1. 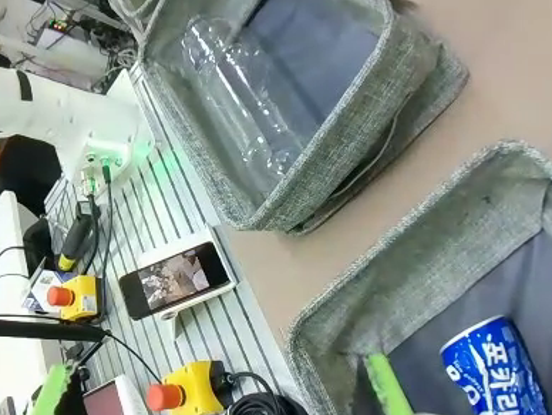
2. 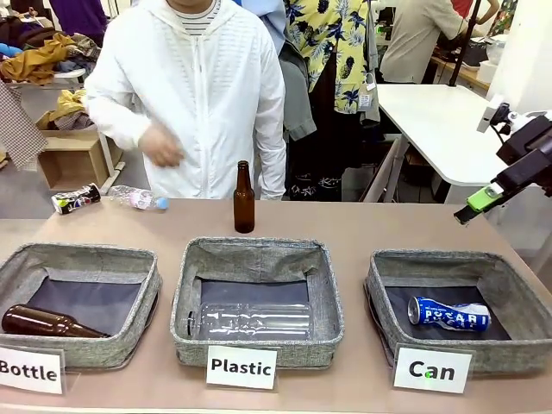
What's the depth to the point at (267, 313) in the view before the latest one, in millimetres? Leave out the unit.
488
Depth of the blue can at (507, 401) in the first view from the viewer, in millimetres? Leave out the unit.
290
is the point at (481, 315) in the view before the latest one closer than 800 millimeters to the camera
yep
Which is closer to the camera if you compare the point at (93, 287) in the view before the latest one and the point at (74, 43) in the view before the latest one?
point at (93, 287) in the view before the latest one
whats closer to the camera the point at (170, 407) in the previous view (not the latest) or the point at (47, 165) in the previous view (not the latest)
point at (170, 407) in the previous view (not the latest)
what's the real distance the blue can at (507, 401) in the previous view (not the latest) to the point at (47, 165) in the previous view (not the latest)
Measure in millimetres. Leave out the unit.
2331
